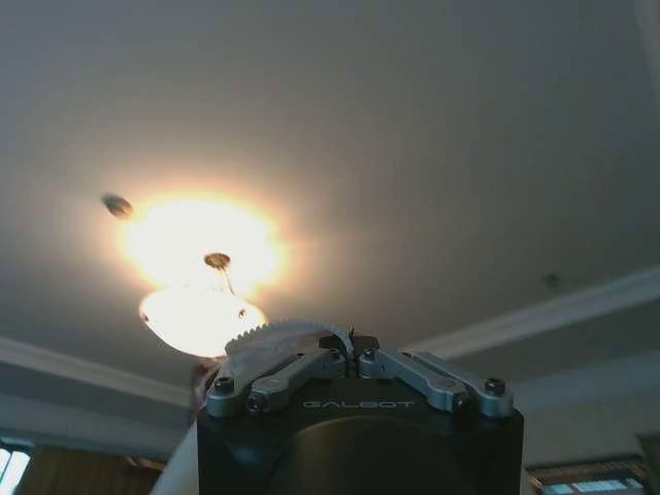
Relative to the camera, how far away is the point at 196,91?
4.234 ft

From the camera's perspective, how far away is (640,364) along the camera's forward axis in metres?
2.722

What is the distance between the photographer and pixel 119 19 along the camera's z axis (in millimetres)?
1111

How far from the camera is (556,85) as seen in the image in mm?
1275

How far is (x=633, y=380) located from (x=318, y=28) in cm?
307.7

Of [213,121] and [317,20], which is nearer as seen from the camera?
[317,20]

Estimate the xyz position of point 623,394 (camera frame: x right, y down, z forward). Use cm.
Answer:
(207.3, 100.0, 278.1)

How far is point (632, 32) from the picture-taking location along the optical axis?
1142 millimetres

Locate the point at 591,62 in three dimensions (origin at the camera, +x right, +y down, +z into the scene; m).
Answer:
(0.809, -0.572, 1.214)

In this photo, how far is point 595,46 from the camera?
1.176 m

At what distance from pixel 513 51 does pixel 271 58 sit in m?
0.717

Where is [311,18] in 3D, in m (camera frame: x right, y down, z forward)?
(-0.036, -0.646, 1.113)

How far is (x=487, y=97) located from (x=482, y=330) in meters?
1.696

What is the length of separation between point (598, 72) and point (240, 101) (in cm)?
112.9

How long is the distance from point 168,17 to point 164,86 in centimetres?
22.0

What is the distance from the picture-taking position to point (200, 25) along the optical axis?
1.128 meters

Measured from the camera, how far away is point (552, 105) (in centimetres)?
133.0

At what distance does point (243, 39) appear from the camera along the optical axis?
1162 millimetres

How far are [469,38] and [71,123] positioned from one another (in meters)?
1.312
